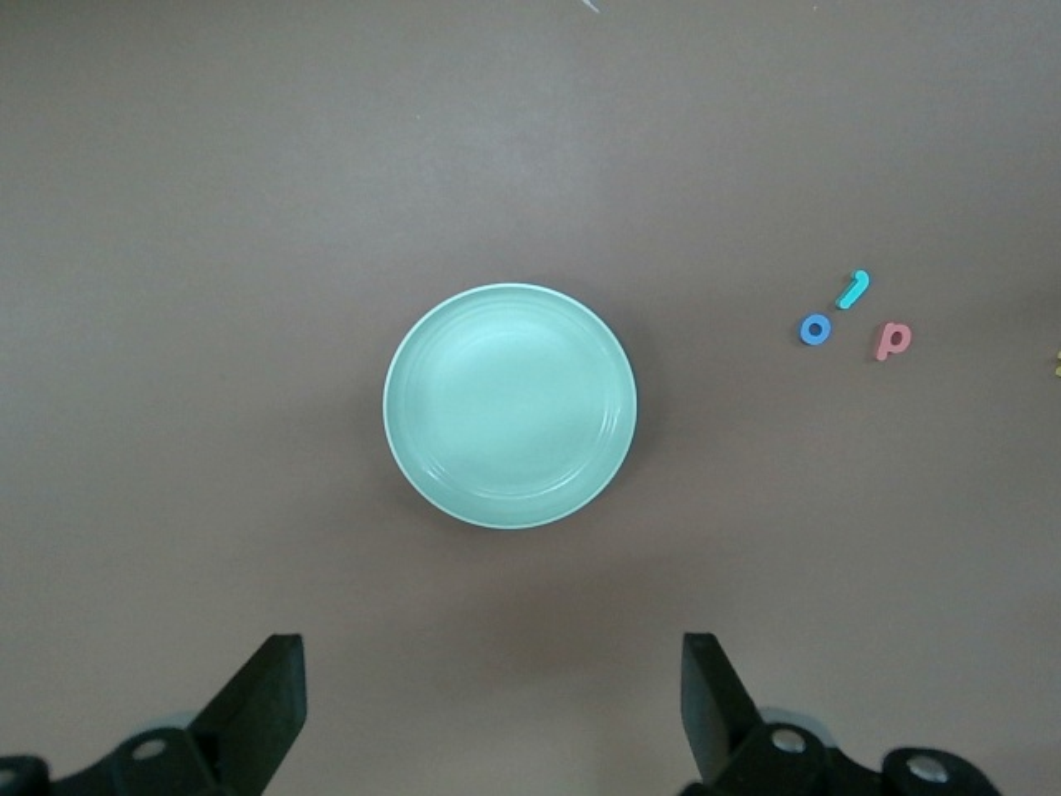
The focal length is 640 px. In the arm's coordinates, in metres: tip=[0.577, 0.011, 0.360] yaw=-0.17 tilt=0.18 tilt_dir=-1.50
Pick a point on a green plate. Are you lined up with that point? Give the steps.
Green plate: at (509, 393)
Spot straight below the gripper: (502, 364)
Gap right in the image ≈ 0.005 m
Gap up in the image ≈ -0.024 m
Image right, in the arm's axes = (cos(yaw), sin(yaw)) = (cos(-0.17), sin(-0.17)) = (0.986, -0.169)
Image up, in the arm's axes = (-sin(yaw), cos(yaw)) = (0.169, 0.986)
Move = gap right × image right + gap up × image up = 0.005 × (0.986, -0.169) + (-0.024) × (0.169, 0.986) = (0.001, -0.025) m
Goal = tip + move = (0.577, 0.011) + (0.001, -0.025) = (0.578, -0.014) m
Length of the move = √(0.001² + (-0.025)²) = 0.025 m
Lined up (within 0.02 m)? 0.025 ≥ 0.02, so no
